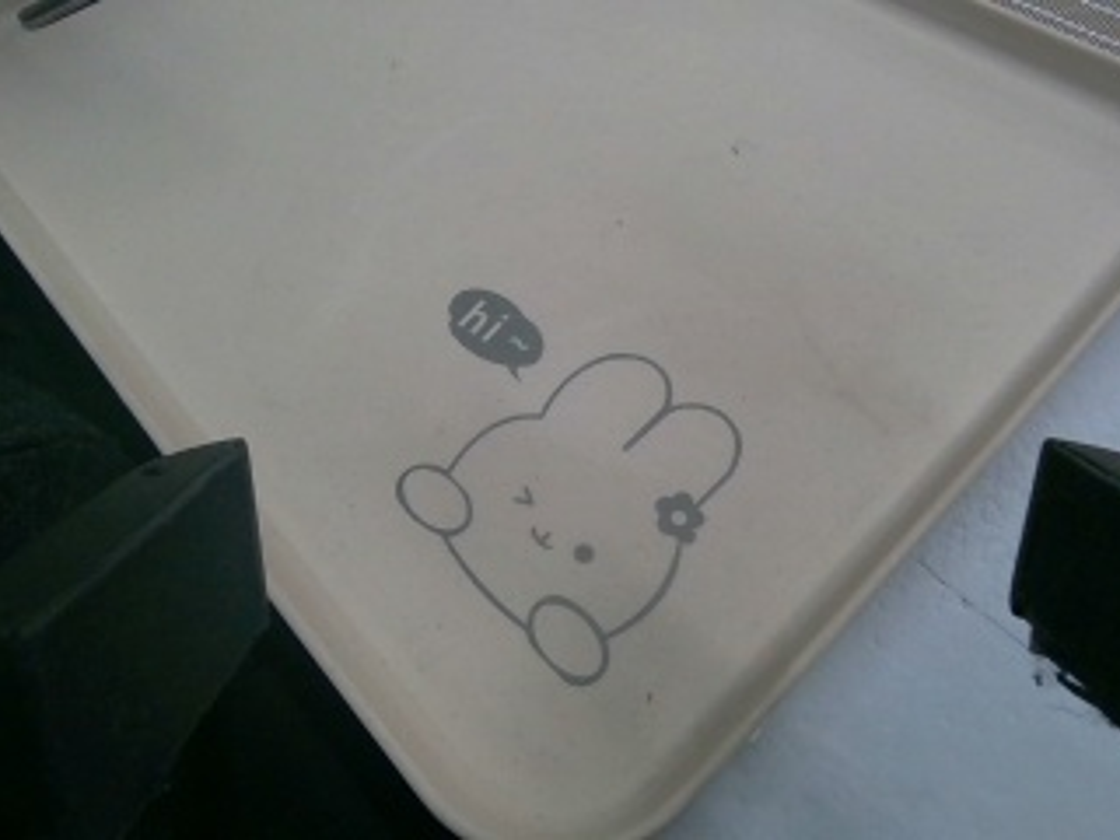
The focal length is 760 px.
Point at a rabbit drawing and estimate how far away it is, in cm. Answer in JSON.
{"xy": [579, 509], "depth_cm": 18.2}
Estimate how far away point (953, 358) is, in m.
0.190
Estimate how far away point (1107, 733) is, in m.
0.150
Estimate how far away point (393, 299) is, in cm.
21.6
